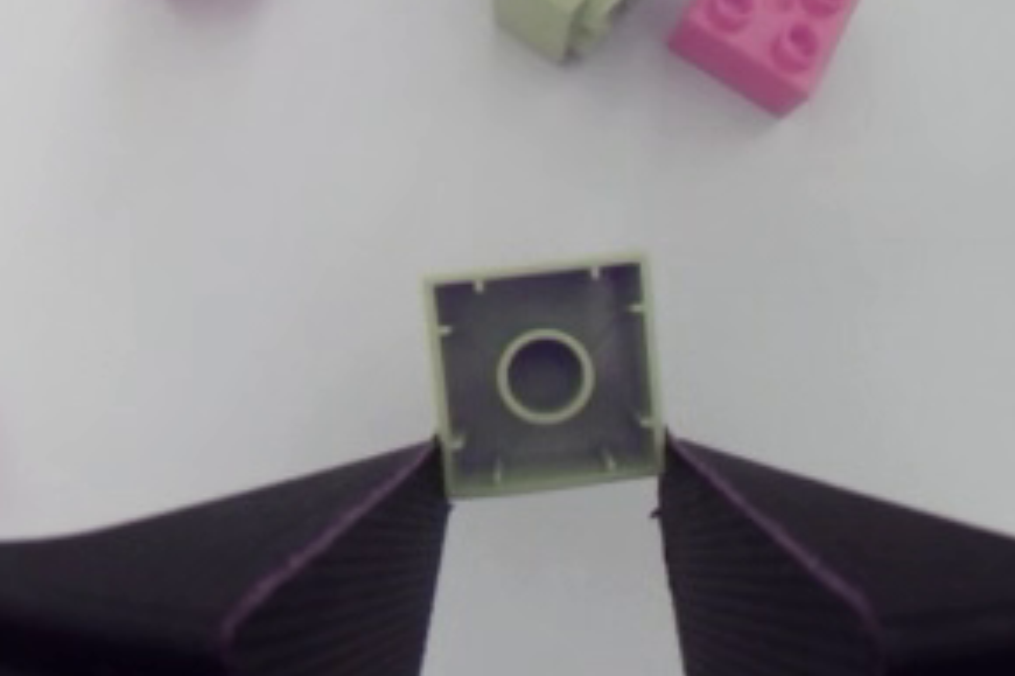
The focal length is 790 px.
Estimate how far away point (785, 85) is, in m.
0.160
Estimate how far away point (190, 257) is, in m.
0.162
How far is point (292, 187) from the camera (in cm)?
16.6
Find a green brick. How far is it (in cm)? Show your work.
Pixel: (540, 380)
Endpoints: (532, 273), (557, 489)
Size in the image = √((557 − 532)² + (489 − 273)²) = 217 px
Actual size ≈ 3.0 cm
Depth = focal length × actual size ÷ size in the image = 790 × 3.0 ÷ 217 = 10.9 cm
